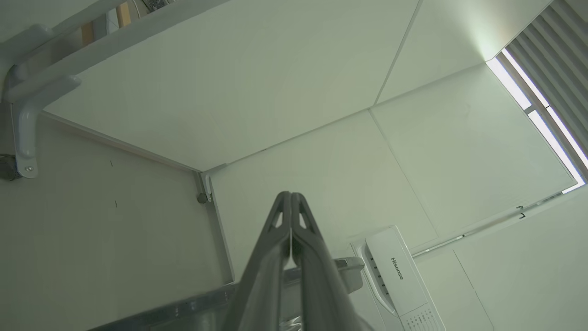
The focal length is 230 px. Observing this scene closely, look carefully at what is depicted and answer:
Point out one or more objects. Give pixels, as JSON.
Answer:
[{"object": "window blind", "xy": [551, 91]}]

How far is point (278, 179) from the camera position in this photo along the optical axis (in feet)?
2.780
